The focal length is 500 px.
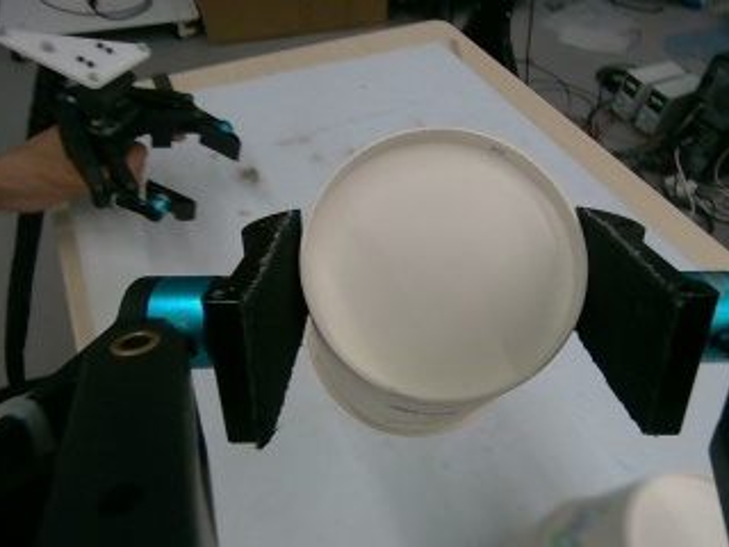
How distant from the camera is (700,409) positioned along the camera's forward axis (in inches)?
14.13

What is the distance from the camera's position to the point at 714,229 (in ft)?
4.601

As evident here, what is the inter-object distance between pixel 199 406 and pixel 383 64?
0.503m

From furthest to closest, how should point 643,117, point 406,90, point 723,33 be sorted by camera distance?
point 723,33 > point 643,117 > point 406,90

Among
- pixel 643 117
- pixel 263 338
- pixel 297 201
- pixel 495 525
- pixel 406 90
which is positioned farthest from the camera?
pixel 643 117

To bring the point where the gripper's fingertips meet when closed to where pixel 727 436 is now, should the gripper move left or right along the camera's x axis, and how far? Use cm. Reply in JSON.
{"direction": "right", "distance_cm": 4.0}

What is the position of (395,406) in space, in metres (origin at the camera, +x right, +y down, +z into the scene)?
(0.007, 0.028, 0.103)

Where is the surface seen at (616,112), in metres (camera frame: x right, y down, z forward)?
(0.910, -0.581, 1.723)

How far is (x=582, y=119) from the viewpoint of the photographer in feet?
5.635

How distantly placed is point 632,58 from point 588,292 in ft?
7.784

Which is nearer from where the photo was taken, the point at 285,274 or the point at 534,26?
the point at 285,274

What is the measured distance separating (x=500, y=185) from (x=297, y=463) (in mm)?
286

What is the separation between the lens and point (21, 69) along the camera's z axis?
1.745m

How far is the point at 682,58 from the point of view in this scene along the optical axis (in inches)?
79.26

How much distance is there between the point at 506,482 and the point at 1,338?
1.203 m

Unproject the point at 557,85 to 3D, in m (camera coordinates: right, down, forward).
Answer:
(0.743, -0.725, 1.855)

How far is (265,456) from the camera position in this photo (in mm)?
341

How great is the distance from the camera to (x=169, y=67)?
5.528 feet

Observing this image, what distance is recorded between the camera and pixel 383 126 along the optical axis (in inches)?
22.75

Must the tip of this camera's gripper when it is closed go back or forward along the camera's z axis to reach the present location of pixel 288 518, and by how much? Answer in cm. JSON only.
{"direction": "forward", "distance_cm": 20.6}

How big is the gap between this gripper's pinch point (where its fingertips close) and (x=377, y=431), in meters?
0.263

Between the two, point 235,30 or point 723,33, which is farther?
point 723,33

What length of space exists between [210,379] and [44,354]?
0.930 m

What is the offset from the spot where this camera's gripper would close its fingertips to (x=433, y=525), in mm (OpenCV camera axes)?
(28, 153, 202)

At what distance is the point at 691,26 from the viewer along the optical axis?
2208 millimetres

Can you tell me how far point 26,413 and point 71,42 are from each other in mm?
377
